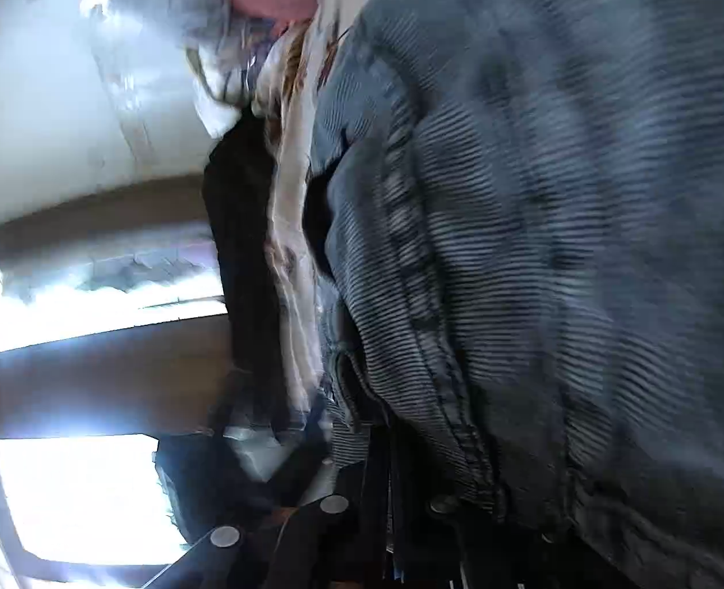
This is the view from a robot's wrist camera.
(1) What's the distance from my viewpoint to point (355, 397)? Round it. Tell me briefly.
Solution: The camera is separated from point (355, 397) by 5 inches.
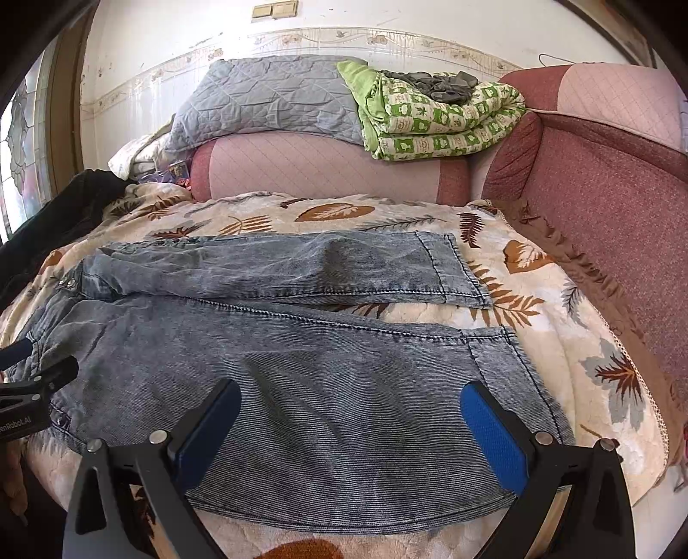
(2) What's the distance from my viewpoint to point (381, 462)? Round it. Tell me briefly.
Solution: The camera is separated from point (381, 462) by 5 inches.
